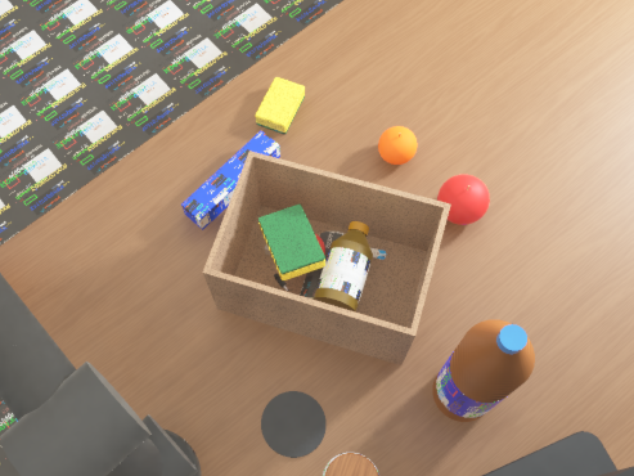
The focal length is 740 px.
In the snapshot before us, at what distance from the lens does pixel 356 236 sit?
3.613ft

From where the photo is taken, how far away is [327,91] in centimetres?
133.5

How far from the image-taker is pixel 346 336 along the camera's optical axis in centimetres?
109.1

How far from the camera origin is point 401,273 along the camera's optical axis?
1199 millimetres

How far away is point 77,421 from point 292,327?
1.558 feet

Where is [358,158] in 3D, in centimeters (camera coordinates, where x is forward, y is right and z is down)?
(128.3, 7.0, -13.5)

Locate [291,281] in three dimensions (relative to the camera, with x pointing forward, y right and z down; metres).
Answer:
(1.194, -0.041, 0.069)

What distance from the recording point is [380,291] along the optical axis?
1.188 metres

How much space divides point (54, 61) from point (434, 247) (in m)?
1.565

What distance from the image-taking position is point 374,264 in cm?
120.5

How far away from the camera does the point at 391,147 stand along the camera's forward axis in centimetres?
123.1

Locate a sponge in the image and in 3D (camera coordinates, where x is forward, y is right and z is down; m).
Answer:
[280, 106], at (1.289, -0.063, -0.228)

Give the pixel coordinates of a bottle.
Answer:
[346, 269]

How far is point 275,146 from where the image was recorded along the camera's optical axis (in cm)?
124.6

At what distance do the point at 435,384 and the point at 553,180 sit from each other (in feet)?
1.347
